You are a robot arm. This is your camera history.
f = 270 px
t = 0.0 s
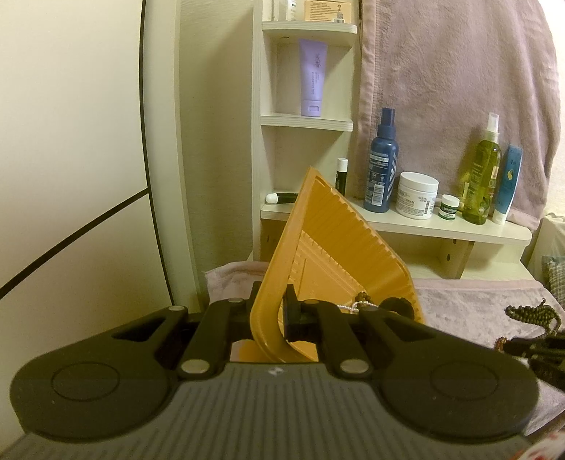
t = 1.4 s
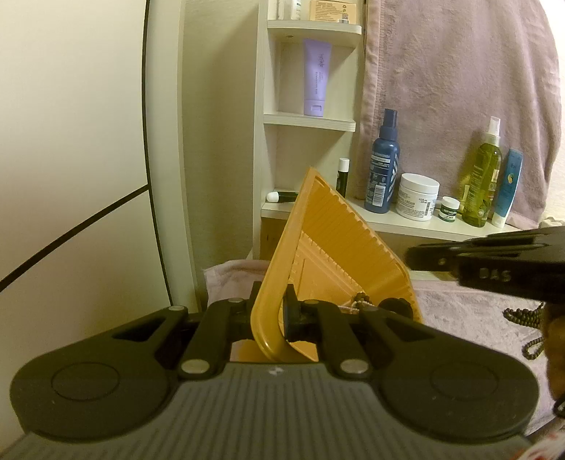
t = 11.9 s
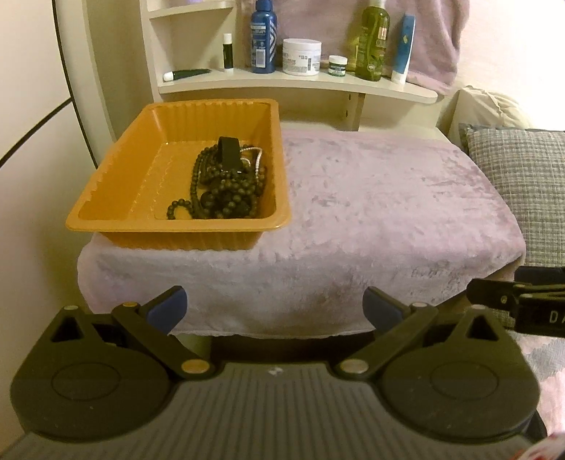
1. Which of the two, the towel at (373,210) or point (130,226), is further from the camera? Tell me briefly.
Looks like the towel at (373,210).
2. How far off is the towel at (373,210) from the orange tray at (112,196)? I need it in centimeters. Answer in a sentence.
That's roughly 30.2 centimetres.
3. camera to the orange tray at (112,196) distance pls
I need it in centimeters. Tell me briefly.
Looks like 25.4 centimetres.
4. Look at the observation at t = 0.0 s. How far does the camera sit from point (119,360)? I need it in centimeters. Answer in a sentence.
The camera is 5.6 centimetres from point (119,360).
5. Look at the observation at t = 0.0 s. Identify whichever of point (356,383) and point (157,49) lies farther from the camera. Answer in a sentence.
I'd go with point (157,49).
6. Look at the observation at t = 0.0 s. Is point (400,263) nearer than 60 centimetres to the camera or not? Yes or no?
Yes.
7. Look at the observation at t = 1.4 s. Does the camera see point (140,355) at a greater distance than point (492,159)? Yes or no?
No.
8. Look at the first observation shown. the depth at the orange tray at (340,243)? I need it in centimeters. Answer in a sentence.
It's roughly 33.5 centimetres from the lens.
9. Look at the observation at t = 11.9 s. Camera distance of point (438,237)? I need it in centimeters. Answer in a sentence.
It's 28.3 centimetres away.
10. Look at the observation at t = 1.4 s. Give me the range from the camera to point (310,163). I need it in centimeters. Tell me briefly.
Looks like 42.0 centimetres.
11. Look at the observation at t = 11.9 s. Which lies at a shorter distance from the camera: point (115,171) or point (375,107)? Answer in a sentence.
Point (115,171) is closer.
